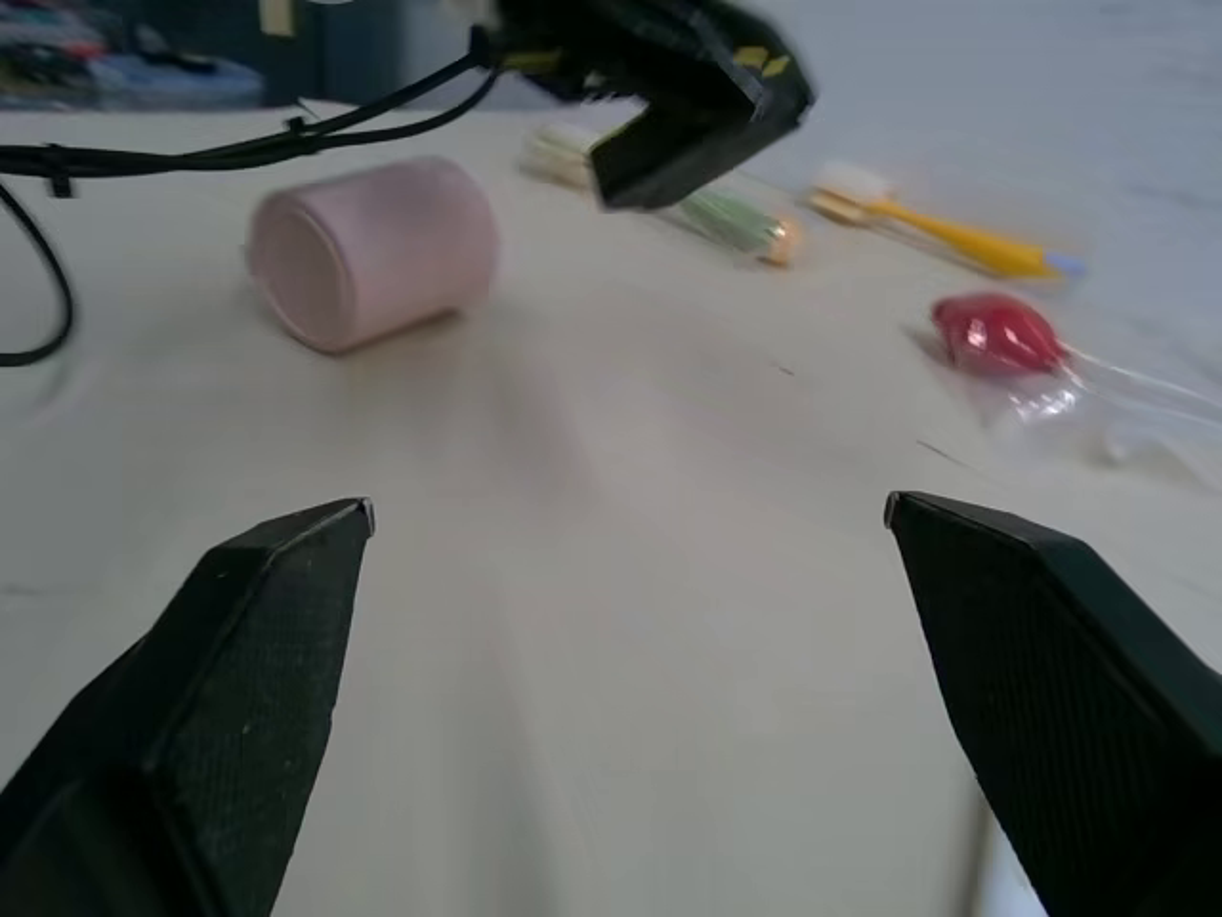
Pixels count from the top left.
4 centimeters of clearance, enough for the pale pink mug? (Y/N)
N
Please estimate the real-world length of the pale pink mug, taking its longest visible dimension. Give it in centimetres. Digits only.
12.1
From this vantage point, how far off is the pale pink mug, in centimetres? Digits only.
33.8
